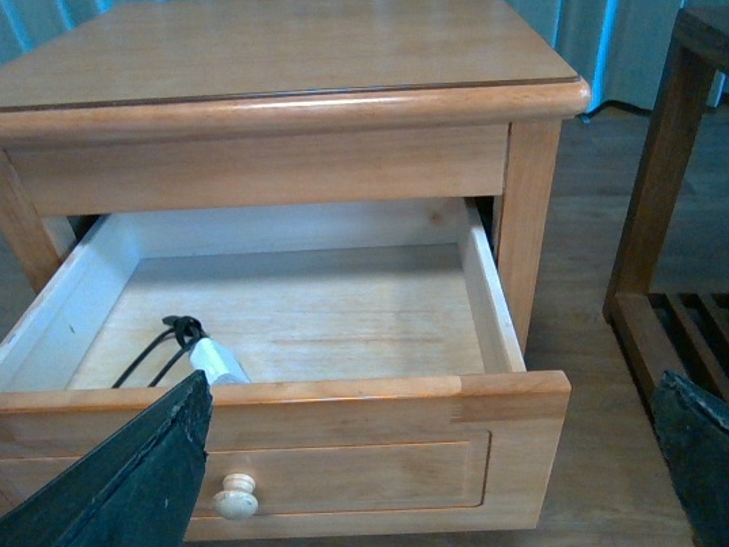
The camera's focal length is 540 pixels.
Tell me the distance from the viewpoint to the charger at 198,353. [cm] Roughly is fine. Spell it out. Forty-one centimetres.
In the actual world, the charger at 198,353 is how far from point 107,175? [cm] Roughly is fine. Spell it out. Fifteen centimetres.
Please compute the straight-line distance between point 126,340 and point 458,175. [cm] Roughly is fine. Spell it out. Thirty-one centimetres.
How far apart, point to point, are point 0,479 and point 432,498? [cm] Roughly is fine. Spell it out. Twenty-six centimetres.
